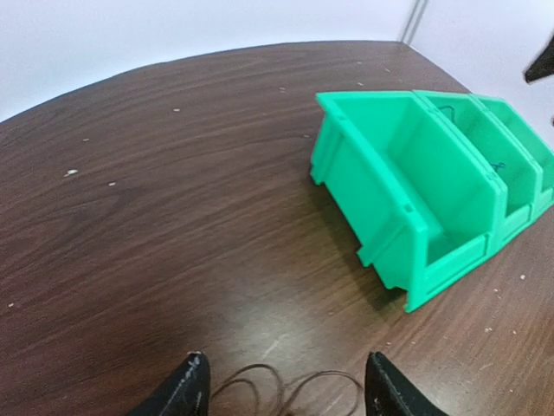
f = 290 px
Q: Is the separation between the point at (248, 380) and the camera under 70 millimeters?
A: No.
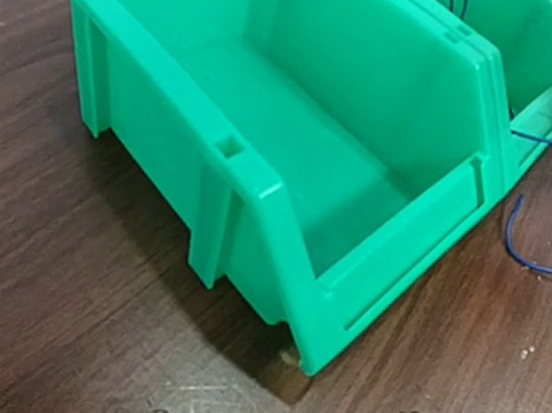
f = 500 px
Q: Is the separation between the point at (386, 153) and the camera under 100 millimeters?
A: No.
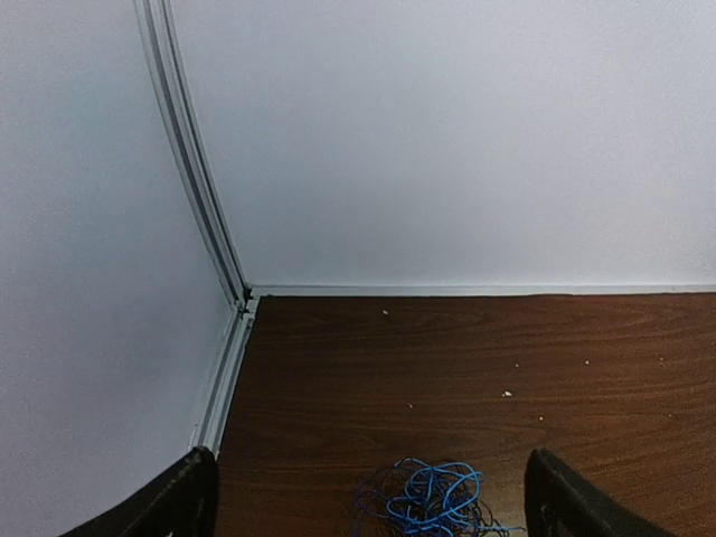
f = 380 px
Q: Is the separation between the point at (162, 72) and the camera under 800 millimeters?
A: Yes.
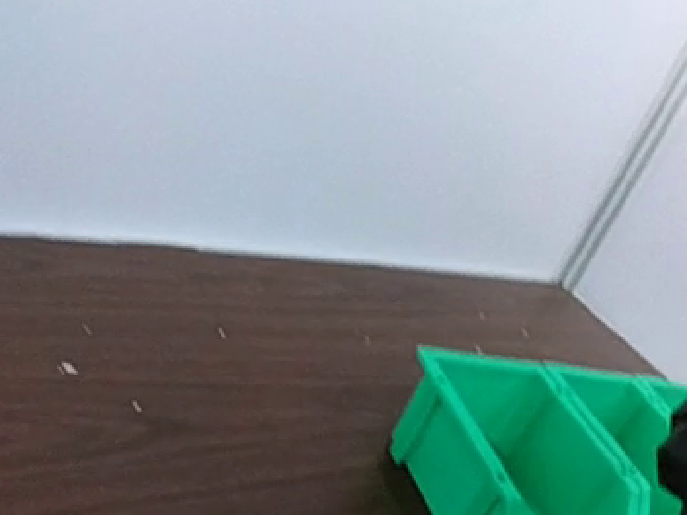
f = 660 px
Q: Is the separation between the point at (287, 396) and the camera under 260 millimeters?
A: No.
